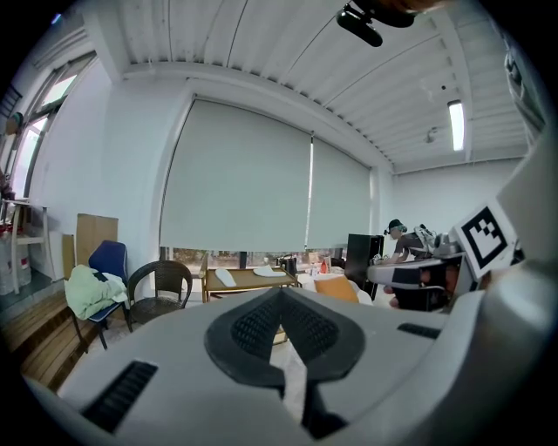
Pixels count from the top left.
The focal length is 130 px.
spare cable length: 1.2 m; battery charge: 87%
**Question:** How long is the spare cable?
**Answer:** 1.2 m

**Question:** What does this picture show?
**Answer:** A wide fisheye view past a dark gripper into a white-walled room with large window blinds, chairs by the wall and a person in a cap on the right.

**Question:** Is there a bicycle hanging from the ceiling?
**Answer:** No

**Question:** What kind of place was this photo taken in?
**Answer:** An indoor room or workspace

**Question:** farther from camera: the point seen at column 226, row 277 or pixel column 191, row 152?
**Answer:** pixel column 191, row 152

